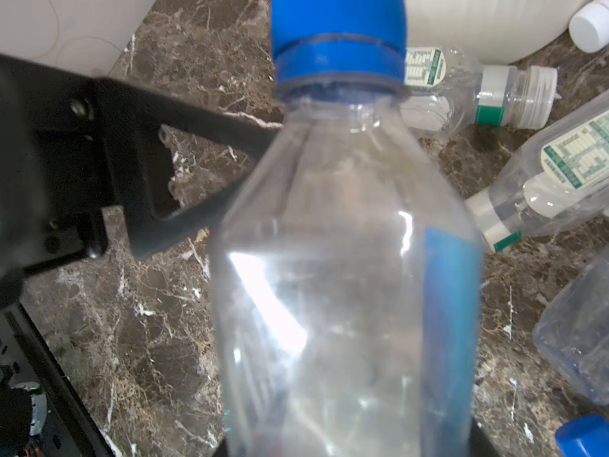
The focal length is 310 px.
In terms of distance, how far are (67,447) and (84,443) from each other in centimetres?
1.4

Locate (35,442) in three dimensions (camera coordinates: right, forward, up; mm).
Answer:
(-264, 369, -199)

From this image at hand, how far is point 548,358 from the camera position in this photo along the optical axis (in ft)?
0.562

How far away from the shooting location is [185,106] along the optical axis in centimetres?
12.2

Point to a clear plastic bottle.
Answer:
(345,228)

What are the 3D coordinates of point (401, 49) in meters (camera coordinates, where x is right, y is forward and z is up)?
(0.020, 0.059, 0.034)

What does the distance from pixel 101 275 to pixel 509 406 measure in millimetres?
431

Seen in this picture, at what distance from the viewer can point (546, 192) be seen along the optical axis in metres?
0.161

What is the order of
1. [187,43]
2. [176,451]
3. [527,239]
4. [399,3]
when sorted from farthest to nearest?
[187,43] > [176,451] > [527,239] > [399,3]

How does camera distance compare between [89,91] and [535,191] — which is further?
[535,191]

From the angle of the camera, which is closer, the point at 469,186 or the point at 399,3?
the point at 399,3

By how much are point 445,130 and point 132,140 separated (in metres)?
0.211

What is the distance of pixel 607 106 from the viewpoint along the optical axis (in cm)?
15.2

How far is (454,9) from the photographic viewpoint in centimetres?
19.4

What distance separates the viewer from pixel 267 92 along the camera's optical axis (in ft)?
1.171

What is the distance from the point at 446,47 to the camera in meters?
0.209

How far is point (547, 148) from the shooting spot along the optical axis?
0.533 feet

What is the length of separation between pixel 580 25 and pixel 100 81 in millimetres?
305
